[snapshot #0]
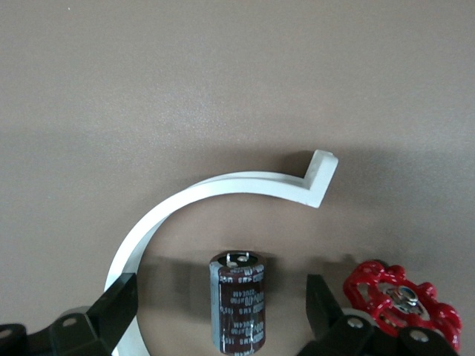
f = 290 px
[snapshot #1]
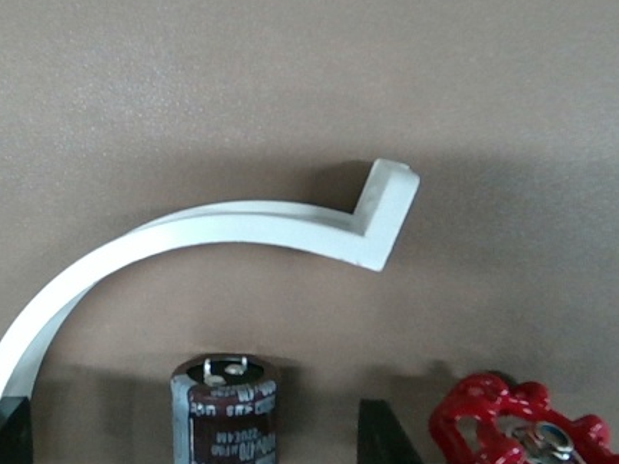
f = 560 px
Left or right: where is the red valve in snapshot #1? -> right
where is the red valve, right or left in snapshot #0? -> right
